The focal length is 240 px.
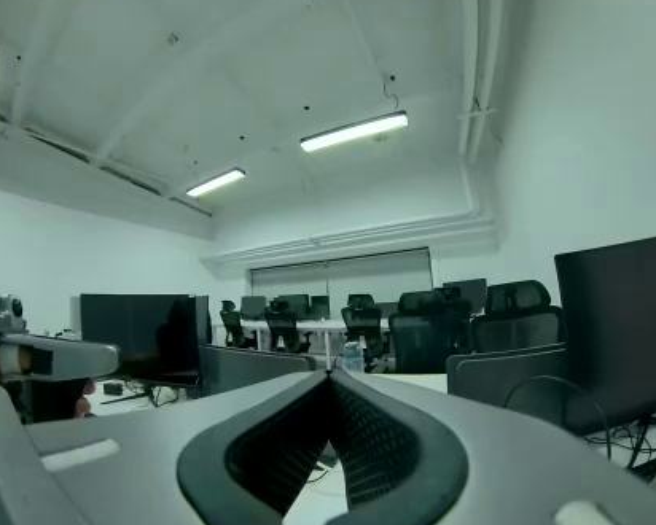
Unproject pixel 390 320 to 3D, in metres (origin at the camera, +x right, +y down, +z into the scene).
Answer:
(0.496, 0.462, 1.831)

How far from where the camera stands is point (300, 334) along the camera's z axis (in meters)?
3.676

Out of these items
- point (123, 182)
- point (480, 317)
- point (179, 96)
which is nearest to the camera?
point (480, 317)

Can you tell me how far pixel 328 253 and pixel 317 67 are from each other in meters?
2.884

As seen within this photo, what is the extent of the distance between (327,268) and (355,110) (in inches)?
102.99

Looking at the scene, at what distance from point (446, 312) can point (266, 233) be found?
3612mm

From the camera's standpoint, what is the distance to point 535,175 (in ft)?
5.409

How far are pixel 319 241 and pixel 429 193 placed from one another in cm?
183.1

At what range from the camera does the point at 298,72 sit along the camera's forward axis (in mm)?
2129

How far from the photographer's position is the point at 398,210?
11.495 feet

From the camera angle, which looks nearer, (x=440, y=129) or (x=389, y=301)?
(x=440, y=129)

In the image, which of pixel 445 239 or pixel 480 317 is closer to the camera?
pixel 480 317

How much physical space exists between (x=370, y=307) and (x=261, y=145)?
2.670 metres

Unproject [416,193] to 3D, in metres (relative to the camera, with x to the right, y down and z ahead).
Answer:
(1.340, -1.046, 3.407)

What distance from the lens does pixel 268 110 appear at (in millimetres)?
2648

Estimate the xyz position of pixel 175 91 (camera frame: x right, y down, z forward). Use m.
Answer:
(-1.768, -1.969, 2.118)

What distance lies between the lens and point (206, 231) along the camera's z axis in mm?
5079

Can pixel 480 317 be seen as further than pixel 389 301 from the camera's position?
No

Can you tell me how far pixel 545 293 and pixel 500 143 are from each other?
2.253 meters

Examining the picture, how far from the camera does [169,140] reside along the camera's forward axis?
292.1cm

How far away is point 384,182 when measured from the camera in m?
3.629

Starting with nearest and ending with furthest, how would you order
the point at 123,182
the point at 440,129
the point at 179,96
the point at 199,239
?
the point at 179,96
the point at 440,129
the point at 123,182
the point at 199,239

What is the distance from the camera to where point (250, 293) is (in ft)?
16.343
